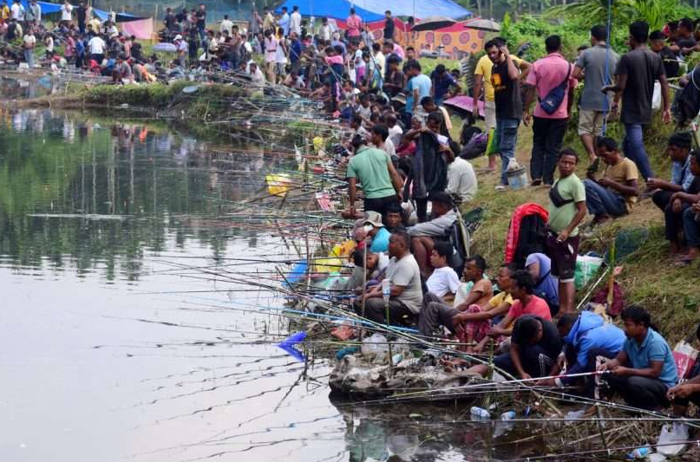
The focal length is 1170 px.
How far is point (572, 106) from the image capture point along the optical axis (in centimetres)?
1387

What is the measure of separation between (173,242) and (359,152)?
3.38 m

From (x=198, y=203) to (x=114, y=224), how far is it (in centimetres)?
190

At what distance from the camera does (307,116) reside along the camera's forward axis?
23881 mm

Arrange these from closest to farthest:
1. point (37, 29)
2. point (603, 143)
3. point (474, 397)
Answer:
point (474, 397), point (603, 143), point (37, 29)

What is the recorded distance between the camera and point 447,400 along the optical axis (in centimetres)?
864

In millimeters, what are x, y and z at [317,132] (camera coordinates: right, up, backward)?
(-606, 1862, -22004)

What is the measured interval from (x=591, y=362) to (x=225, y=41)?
81.0ft

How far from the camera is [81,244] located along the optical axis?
46.2 ft

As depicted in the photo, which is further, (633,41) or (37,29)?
(37,29)

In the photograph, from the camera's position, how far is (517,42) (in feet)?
59.0

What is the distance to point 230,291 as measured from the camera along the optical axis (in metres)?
11.4

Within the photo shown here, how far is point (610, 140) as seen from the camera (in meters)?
10.4

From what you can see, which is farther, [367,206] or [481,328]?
[367,206]

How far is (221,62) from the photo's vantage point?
29428 millimetres

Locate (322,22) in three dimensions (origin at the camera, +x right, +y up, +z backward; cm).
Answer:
(-90, 673, -3767)

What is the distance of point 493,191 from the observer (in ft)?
43.8

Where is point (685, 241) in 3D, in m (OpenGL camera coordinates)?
(2.71, -0.09, -9.53)

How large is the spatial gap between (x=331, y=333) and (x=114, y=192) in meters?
8.62

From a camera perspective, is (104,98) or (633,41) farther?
(104,98)

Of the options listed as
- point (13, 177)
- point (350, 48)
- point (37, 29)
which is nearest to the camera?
point (13, 177)

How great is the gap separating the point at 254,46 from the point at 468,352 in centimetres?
2430

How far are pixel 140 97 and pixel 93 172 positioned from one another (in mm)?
10137
